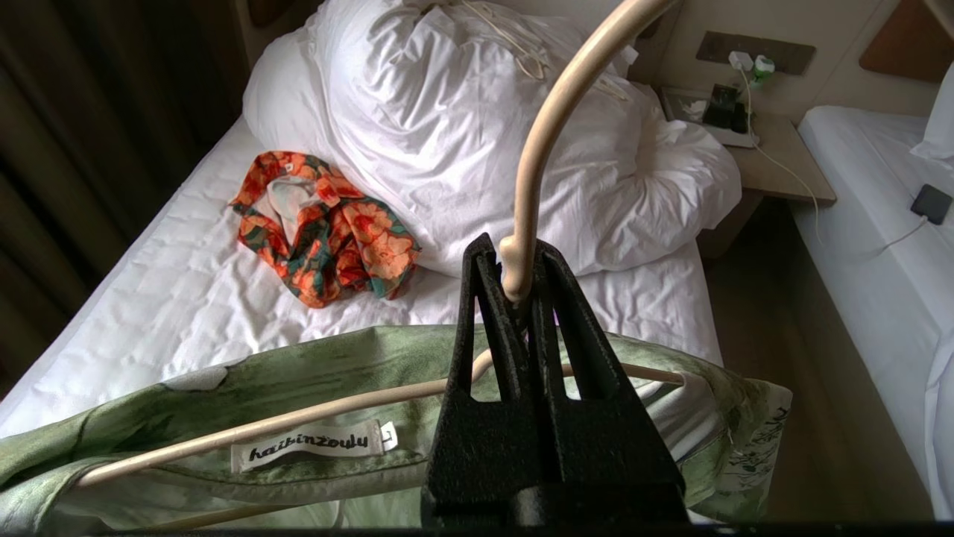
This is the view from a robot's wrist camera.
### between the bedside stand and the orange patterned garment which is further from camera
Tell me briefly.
My answer is the bedside stand.

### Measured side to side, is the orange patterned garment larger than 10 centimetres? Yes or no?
Yes.

